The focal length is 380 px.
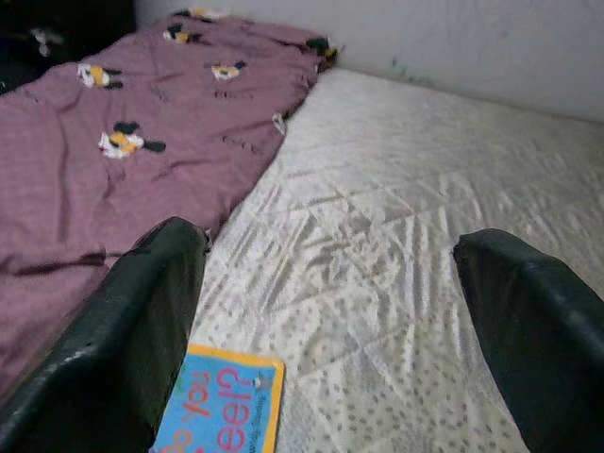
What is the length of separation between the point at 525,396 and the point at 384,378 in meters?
0.42

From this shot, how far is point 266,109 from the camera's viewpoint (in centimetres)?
92.6

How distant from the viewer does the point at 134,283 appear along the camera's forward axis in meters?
0.07

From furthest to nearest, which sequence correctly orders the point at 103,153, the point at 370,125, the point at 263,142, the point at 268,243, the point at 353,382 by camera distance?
the point at 370,125 → the point at 263,142 → the point at 103,153 → the point at 268,243 → the point at 353,382

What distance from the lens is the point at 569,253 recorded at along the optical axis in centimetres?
71.1

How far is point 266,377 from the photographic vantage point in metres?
0.44

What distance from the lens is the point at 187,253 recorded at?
0.08 meters

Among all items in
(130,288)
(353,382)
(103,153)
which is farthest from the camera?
(103,153)

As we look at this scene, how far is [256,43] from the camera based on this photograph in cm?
122.6

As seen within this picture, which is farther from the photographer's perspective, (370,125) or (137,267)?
(370,125)

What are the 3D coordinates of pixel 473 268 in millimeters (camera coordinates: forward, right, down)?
(95, 42, 11)

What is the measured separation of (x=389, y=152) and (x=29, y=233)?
2.361ft

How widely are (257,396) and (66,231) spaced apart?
35.5 centimetres

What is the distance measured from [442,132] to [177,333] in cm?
108.3

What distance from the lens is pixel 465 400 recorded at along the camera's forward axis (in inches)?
17.83

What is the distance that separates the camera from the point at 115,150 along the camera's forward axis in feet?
2.37

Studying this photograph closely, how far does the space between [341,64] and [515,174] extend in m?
0.72

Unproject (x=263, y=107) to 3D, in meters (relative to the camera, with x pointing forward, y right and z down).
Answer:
(0.933, -0.091, -0.282)

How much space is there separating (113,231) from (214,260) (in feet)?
0.49

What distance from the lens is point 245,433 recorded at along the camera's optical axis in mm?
387

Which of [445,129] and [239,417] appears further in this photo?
[445,129]

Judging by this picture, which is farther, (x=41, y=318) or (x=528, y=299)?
(x=41, y=318)

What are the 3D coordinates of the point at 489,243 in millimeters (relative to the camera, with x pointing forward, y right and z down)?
(88, 43, 5)
